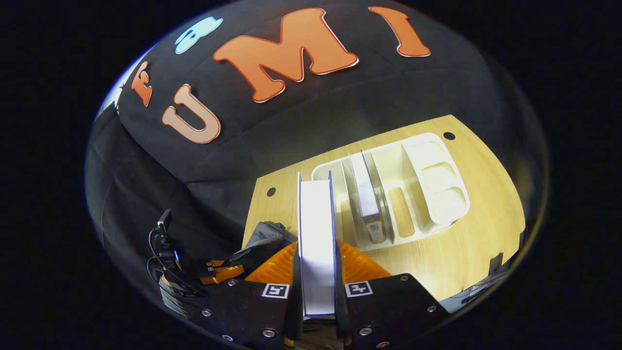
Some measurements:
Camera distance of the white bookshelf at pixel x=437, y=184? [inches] 10.1
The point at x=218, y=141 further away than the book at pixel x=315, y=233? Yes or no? yes
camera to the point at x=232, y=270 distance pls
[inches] 10.6
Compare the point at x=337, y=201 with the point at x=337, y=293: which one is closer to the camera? point at x=337, y=293
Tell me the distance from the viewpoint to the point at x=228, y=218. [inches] 40.2
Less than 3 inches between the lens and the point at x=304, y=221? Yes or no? no
